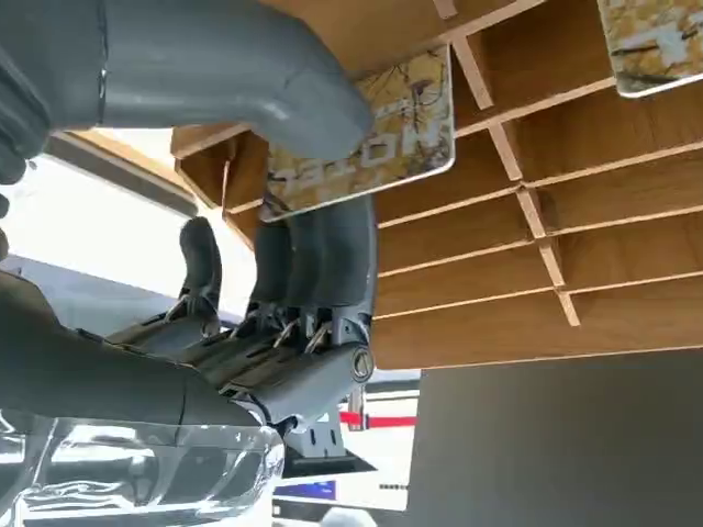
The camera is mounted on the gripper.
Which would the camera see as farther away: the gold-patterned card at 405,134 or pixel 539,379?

Pixel 539,379.

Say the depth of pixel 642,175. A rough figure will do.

About 15 centimetres.

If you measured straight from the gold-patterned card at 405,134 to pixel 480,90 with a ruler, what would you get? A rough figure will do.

About 3 centimetres.

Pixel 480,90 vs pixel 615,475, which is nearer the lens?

Pixel 480,90.

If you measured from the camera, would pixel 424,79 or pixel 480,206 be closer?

Pixel 424,79.

